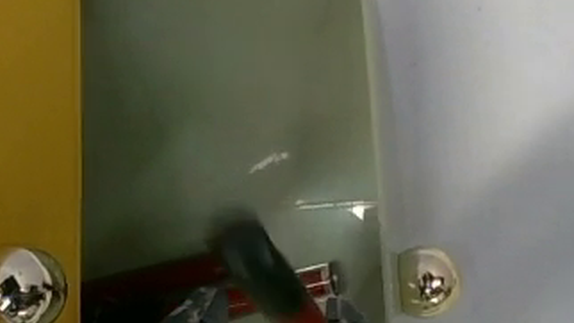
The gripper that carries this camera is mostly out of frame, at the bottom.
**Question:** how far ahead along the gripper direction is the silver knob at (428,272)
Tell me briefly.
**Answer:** Roughly 0.046 metres ahead of the tips.

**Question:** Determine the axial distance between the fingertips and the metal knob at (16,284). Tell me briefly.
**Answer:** 0.010 metres ahead.

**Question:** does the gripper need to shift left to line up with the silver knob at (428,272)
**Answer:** no

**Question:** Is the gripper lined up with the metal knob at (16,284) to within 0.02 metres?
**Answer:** no

